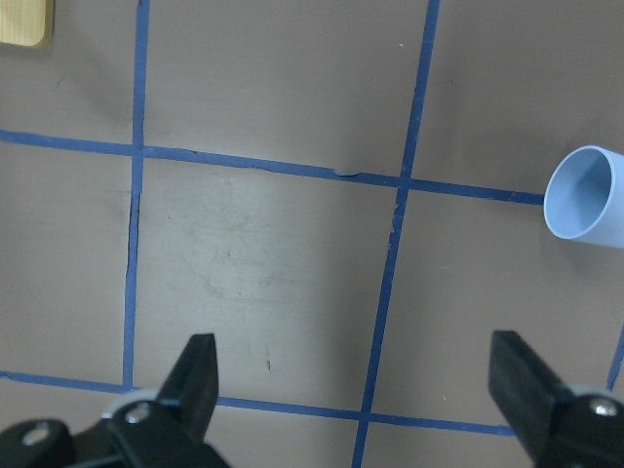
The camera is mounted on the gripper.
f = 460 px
Q: How far away along the pointing direction is the cup at (583, 200) from the gripper fingertips? I need it in cm. No need to be exact. Say it as you would aloud.
A: twenty-six centimetres
Q: Would a move to the left bring the gripper in line with the cup at (583, 200)?
A: no
